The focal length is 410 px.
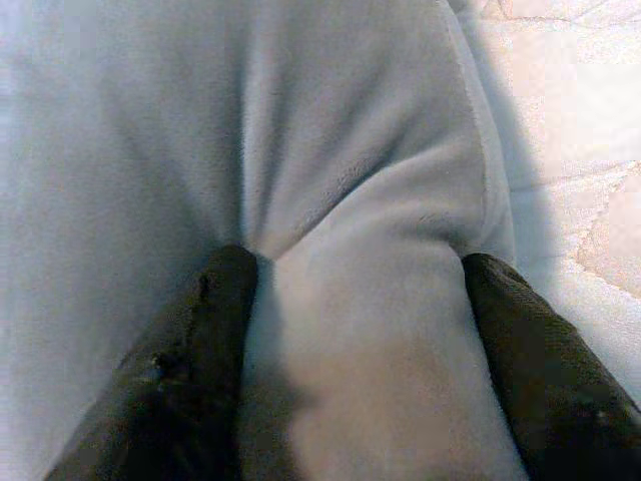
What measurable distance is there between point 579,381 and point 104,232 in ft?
0.316

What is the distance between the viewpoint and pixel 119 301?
88 millimetres

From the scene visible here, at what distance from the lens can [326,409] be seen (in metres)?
0.072

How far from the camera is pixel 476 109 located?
10.3cm

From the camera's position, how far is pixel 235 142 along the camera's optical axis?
99mm

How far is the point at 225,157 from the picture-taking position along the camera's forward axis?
0.100m

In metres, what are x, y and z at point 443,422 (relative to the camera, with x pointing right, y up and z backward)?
(0.020, -0.030, -0.066)

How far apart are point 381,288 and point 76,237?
6.8 centimetres

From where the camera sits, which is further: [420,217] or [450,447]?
[420,217]

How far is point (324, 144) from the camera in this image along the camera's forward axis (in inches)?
3.85

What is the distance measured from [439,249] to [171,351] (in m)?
0.057

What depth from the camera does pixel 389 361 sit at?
0.073 m

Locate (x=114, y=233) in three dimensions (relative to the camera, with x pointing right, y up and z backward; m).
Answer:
(-0.047, 0.001, -0.092)

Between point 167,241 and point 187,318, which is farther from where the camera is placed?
point 167,241

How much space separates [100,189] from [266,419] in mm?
63

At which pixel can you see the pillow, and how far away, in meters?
(331, 119), 0.097 meters

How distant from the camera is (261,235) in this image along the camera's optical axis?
0.333ft

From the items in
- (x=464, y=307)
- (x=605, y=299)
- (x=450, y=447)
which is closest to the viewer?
(x=450, y=447)
